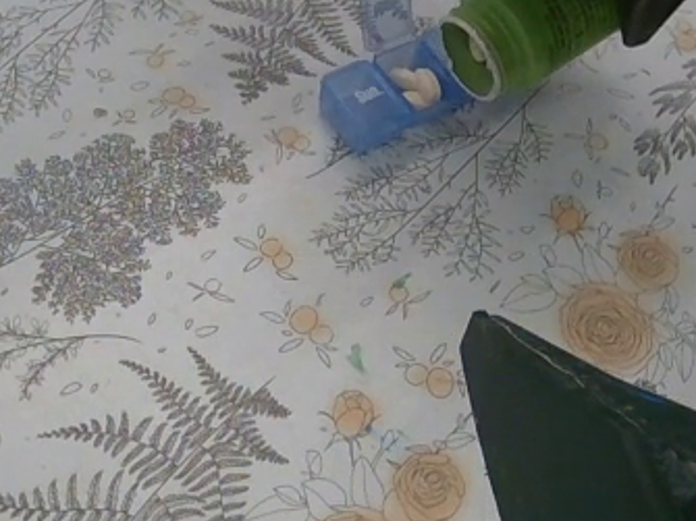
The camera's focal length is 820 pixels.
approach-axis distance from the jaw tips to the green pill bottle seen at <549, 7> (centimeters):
19
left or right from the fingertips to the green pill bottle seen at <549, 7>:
right
